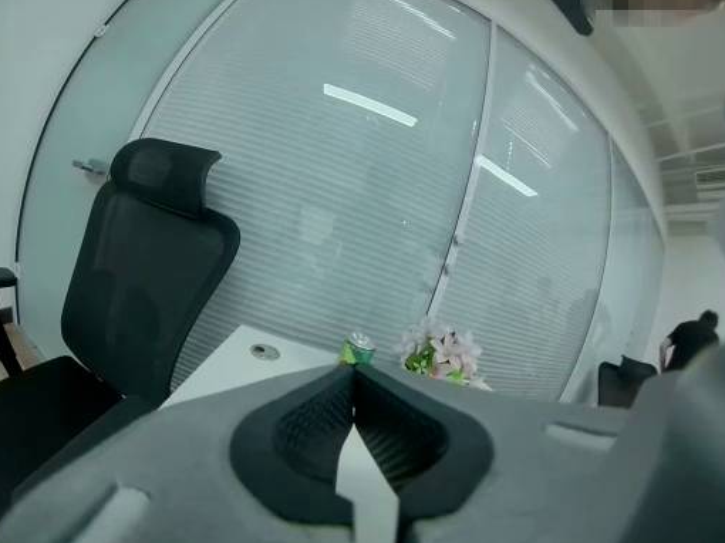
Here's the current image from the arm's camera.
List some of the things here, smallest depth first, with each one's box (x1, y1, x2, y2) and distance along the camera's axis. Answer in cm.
pink flower bouquet: [395, 317, 490, 391]; 37.0 cm
green can: [338, 331, 375, 365]; 39.9 cm

